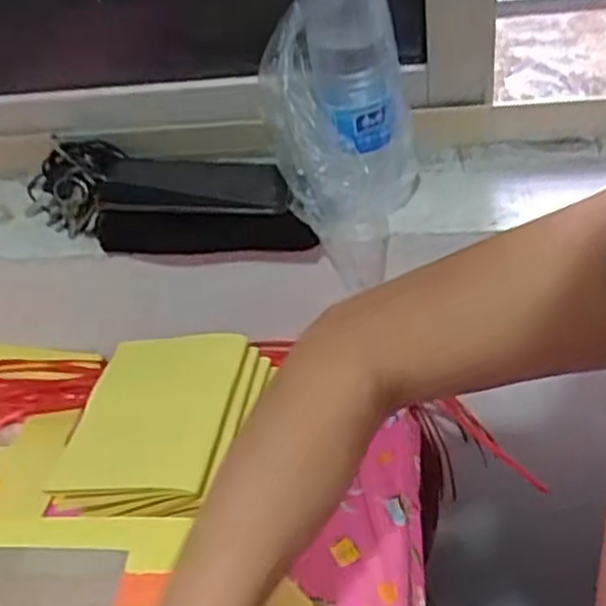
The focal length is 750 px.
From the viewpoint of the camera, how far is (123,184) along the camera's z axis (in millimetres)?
780

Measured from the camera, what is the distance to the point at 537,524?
2.838ft

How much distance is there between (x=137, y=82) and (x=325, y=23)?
207mm

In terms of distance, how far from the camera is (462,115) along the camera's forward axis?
677 millimetres

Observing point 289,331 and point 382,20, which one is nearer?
point 382,20

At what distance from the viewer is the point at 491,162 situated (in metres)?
0.693

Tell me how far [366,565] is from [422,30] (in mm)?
433

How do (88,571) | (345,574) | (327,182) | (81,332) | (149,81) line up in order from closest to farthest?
(88,571) < (345,574) < (327,182) < (149,81) < (81,332)

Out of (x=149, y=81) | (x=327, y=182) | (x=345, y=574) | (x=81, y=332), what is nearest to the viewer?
(x=345, y=574)

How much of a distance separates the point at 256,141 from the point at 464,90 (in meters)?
0.201

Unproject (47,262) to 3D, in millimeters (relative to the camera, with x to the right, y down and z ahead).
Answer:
(-234, -36, 714)

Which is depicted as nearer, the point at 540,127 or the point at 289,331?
the point at 540,127

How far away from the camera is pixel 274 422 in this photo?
0.327 m

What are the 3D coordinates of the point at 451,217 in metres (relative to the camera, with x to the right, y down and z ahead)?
(0.131, -0.074, 0.658)

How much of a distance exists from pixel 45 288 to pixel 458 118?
16.47 inches

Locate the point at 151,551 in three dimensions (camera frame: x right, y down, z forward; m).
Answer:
(-0.089, 0.147, 0.439)

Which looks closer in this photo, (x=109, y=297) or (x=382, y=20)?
(x=382, y=20)

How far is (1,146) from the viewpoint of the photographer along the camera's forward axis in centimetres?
77.9

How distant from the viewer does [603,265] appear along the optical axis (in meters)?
0.288

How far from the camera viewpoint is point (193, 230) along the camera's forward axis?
66.6 centimetres

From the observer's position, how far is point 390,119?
62.5 cm

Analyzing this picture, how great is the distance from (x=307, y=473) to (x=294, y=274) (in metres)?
0.379

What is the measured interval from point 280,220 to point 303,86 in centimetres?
11.1
